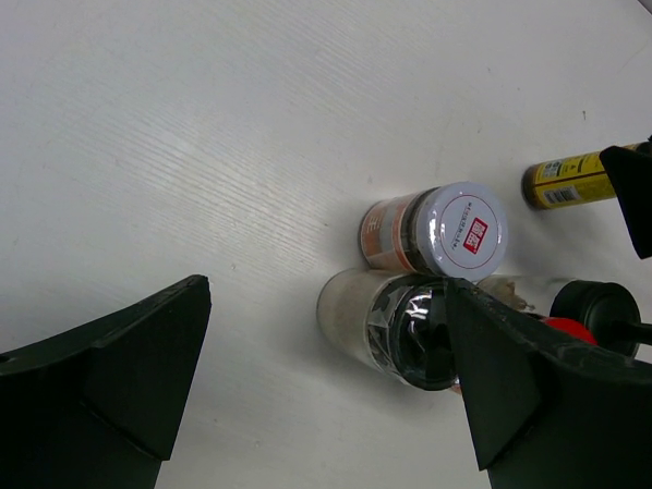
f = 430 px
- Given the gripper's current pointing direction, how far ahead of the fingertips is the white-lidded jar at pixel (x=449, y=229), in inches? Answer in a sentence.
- The approach-axis offset between the TCP and the white-lidded jar at pixel (x=449, y=229) is 3.2 inches.
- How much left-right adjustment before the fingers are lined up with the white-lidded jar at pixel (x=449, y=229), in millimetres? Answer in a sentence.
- Measured left/right from the fingertips, the white-lidded jar at pixel (x=449, y=229) sits 68 millimetres right.
